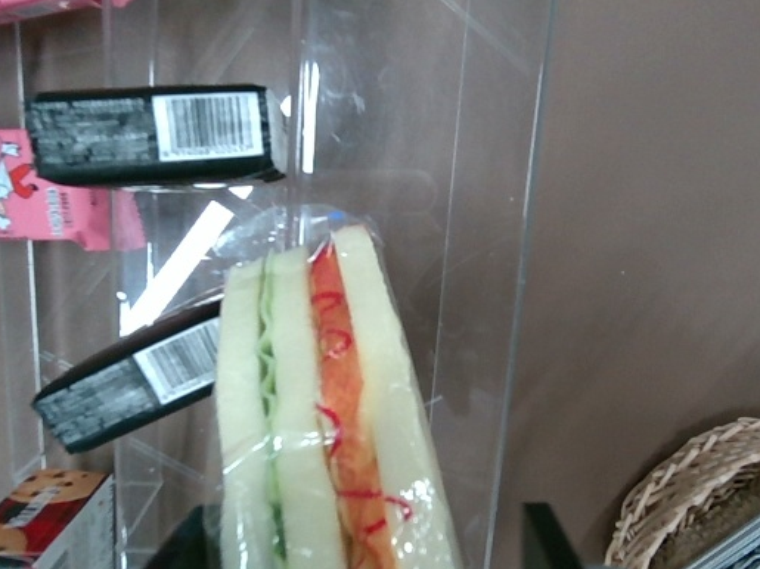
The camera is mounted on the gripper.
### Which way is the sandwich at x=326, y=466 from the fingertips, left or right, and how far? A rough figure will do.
Left: 1 cm.

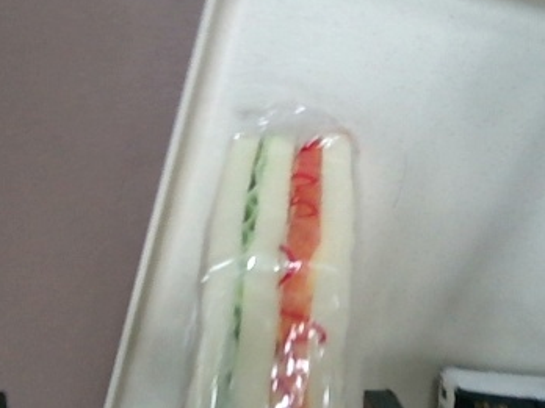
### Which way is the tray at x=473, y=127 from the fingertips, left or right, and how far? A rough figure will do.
Right: 11 cm.

